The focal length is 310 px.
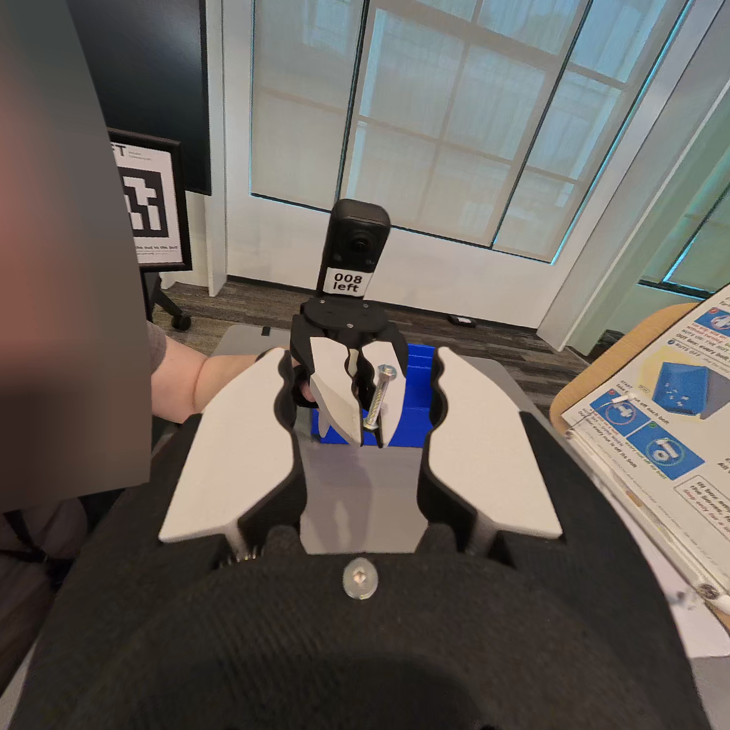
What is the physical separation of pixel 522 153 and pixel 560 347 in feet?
6.099

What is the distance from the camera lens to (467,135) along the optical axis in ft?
8.308

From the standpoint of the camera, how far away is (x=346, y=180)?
2.617m

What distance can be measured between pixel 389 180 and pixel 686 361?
2.790m

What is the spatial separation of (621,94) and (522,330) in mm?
2105

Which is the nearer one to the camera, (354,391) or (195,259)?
(354,391)

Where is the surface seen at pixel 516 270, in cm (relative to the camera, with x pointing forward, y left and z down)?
(312.6, -154.6, -96.4)

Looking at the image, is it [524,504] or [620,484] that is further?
[620,484]

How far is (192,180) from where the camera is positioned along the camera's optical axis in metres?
1.196

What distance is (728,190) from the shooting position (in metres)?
2.964

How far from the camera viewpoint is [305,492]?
0.270 ft

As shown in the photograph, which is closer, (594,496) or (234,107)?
(594,496)

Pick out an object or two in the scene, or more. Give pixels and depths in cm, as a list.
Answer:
- nut (387, 371): 16.1 cm
- instruction sheet (651, 434): 36.9 cm
- bolt (377, 399): 17.1 cm

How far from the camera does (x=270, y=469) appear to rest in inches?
2.89

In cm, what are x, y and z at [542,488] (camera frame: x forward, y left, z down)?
(6.9, -4.0, 2.8)

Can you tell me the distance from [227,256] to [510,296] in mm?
2850

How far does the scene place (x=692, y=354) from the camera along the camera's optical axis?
36.7 centimetres

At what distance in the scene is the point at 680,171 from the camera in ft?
8.245
